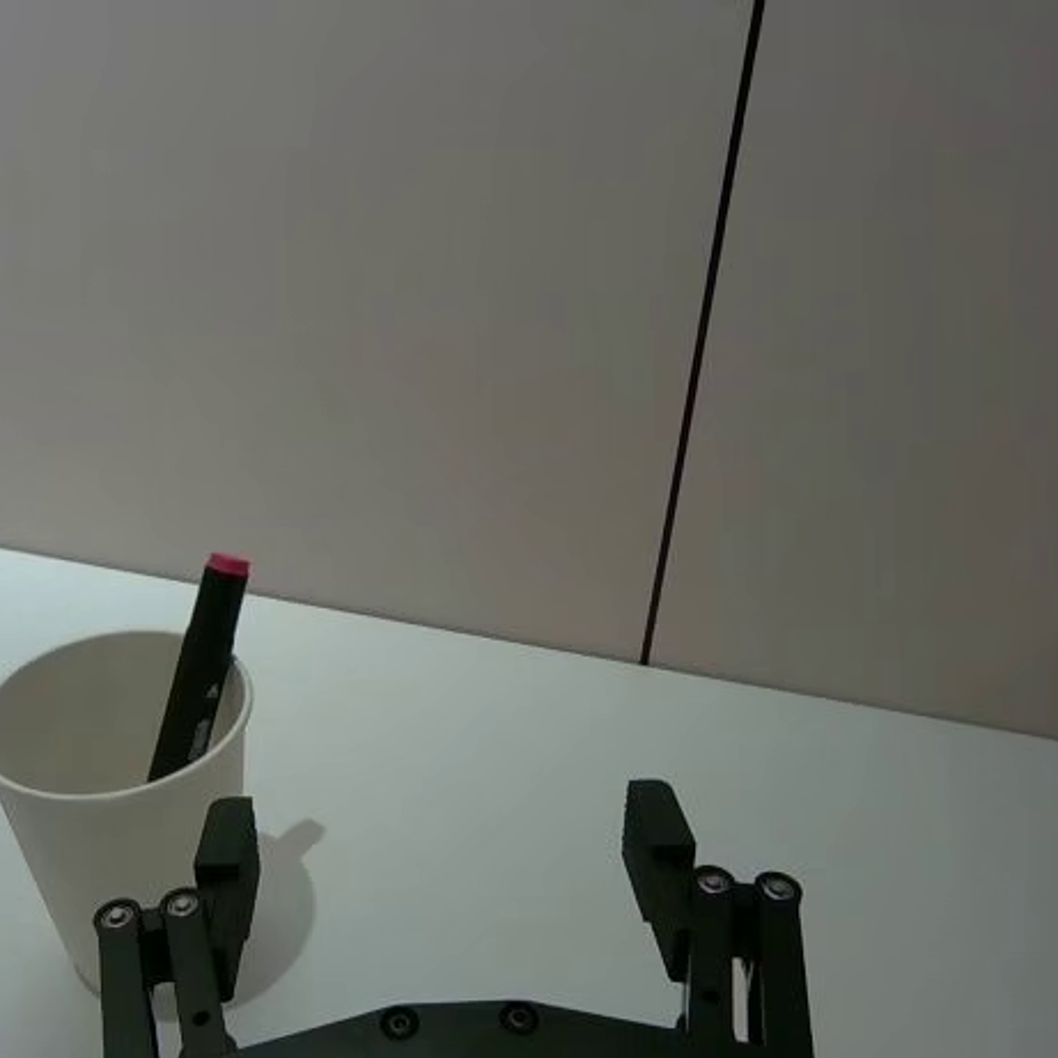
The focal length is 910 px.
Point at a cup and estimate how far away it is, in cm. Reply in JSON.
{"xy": [63, 740], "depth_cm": 32.7}
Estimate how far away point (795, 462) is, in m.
0.436
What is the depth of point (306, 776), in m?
0.432
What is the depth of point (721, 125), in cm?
37.7
